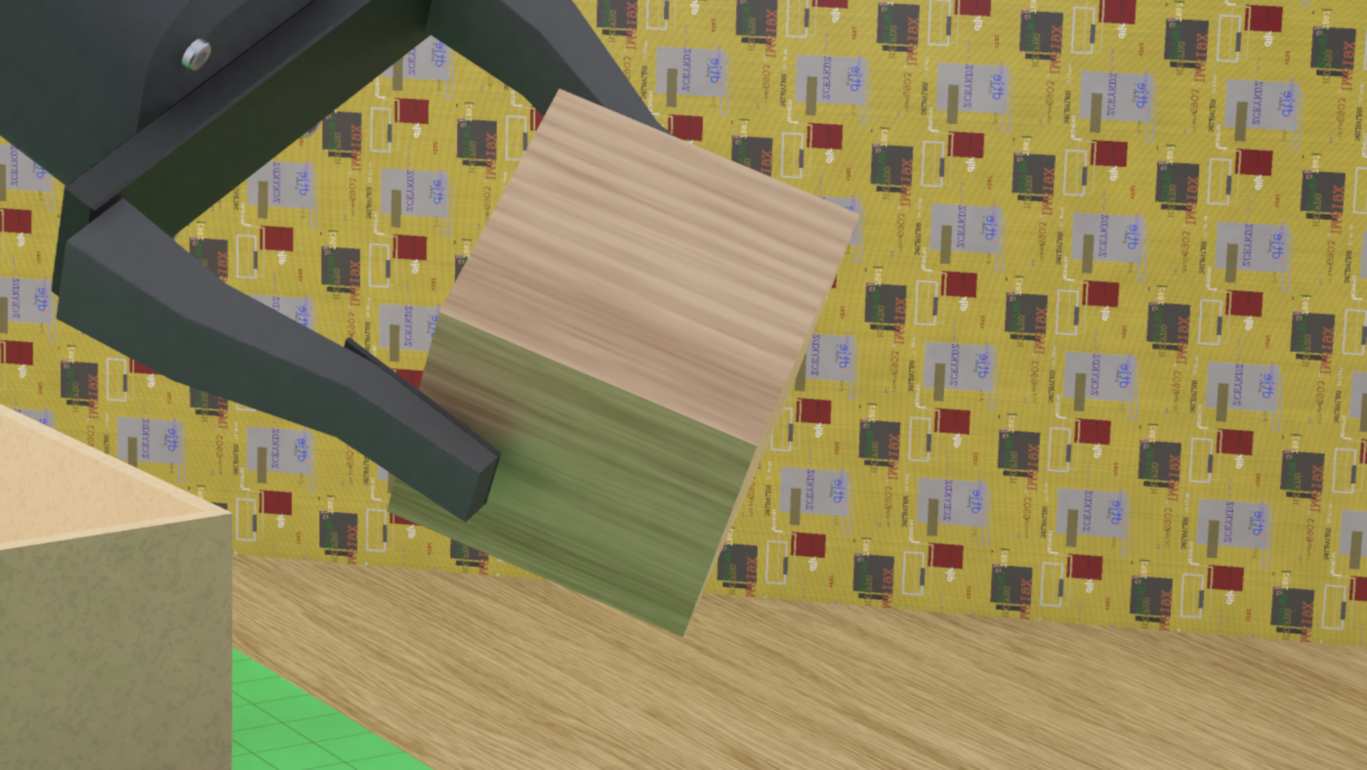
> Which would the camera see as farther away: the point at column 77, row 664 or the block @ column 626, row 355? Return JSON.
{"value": "point at column 77, row 664"}
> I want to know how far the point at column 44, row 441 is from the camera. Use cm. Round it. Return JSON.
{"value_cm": 111}
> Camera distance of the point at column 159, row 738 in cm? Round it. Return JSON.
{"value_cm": 104}
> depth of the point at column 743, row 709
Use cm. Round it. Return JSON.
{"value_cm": 413}
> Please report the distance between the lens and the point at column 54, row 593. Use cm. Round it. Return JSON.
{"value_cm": 101}
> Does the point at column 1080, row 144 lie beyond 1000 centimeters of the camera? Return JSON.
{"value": false}
